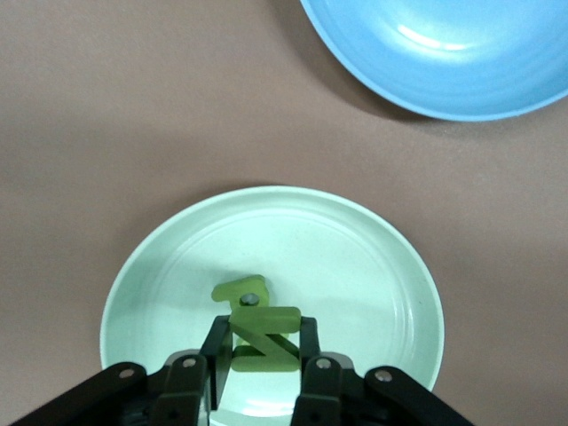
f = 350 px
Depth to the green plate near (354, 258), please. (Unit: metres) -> approximately 0.205 m
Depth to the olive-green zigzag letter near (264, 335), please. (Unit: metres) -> approximately 0.154 m
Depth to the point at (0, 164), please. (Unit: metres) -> approximately 0.189 m
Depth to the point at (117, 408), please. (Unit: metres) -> approximately 0.101 m
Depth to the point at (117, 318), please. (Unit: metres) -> approximately 0.188 m
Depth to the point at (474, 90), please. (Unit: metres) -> approximately 0.185 m
